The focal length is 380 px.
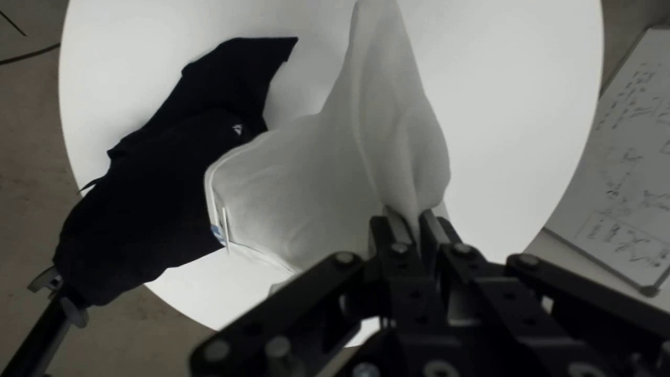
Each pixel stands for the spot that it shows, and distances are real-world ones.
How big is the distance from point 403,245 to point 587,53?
710 mm

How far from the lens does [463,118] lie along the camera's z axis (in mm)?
650

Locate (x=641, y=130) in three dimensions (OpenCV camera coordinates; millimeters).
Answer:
(1089, -212, 1369)

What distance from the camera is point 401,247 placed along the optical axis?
0.421 ft

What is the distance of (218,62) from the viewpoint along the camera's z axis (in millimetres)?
537

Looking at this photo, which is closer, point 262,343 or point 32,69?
point 262,343

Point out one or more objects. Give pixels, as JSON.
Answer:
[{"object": "towel", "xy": [314, 184]}]

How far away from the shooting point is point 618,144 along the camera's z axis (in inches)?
56.25

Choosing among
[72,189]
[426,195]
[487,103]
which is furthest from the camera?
[72,189]

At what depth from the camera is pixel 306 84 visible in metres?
0.590

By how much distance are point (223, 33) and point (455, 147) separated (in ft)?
1.355

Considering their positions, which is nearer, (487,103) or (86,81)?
(86,81)

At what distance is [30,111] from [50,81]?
125 mm

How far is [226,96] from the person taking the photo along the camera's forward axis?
1.757 feet

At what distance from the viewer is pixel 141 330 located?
66.05 inches

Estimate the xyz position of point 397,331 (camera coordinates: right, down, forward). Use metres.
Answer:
(0.014, 0.032, 0.087)

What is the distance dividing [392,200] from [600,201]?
1570mm

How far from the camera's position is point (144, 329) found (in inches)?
66.06
